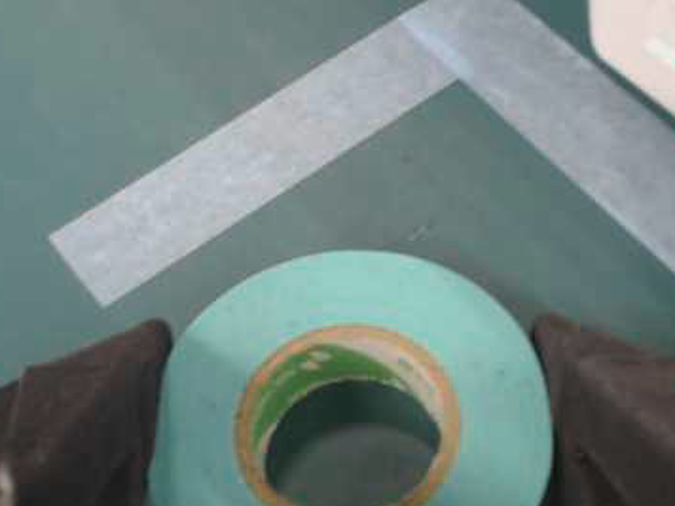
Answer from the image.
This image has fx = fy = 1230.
Is the point at [209, 427] more distant from the camera than 0.1 metres? -> Yep
How far is the point at [203, 44] from me, looking through this camera? -> 0.214 metres
How far does the point at [518, 241] lie from the point of view of this shot? -> 0.185 metres
For this image, determine the depth of the point at [192, 235]. -> 0.194 metres
I need the actual distance from the point at [192, 235] to the point at [253, 54], not the on-screen one. -> 0.037 metres
